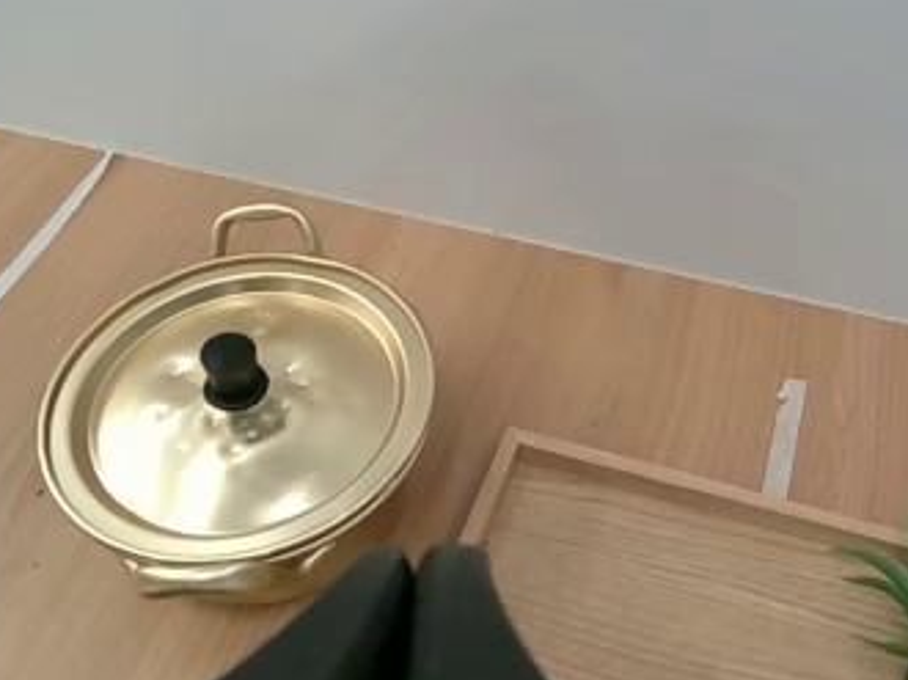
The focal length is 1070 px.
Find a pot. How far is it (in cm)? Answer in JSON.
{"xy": [232, 425], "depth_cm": 44.8}
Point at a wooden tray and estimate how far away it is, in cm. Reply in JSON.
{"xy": [689, 612], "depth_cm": 46.5}
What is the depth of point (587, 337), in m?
0.58
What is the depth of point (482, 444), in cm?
53.6
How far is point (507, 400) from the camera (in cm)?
55.5
